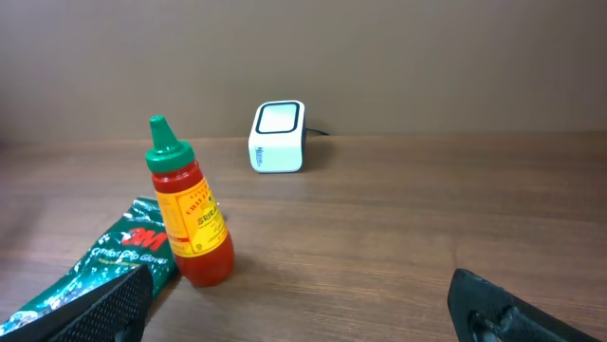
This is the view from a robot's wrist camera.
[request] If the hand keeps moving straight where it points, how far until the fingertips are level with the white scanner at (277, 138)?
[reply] 41.1 cm
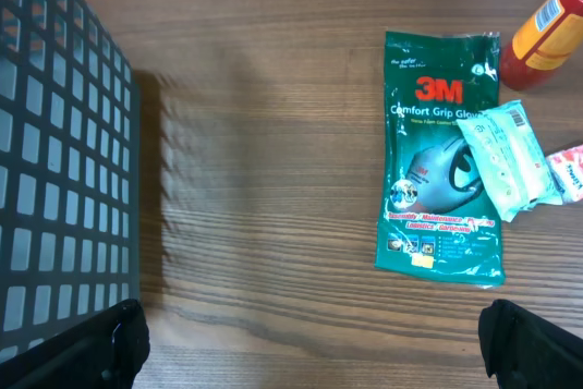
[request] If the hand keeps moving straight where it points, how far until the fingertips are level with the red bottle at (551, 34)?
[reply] 30.1 cm
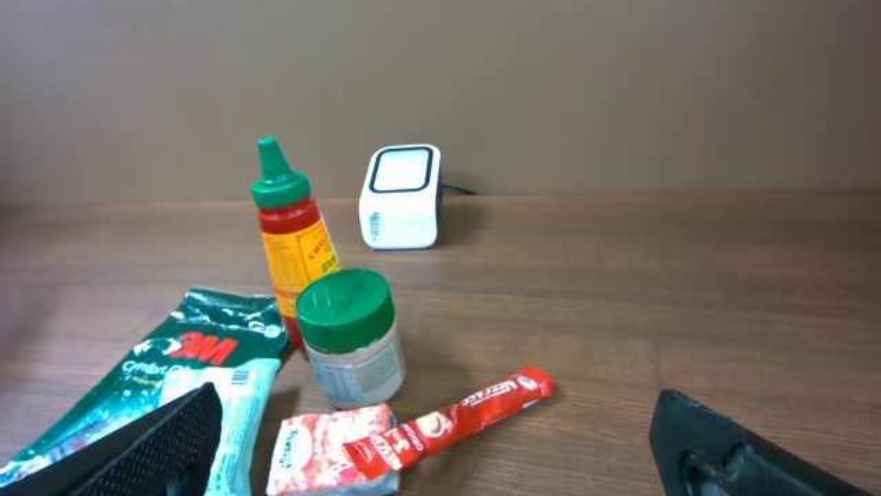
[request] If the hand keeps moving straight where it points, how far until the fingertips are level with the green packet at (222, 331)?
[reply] 26.2 cm
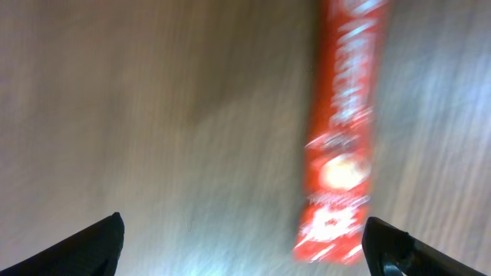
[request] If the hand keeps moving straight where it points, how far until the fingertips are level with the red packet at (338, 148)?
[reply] 3.8 cm
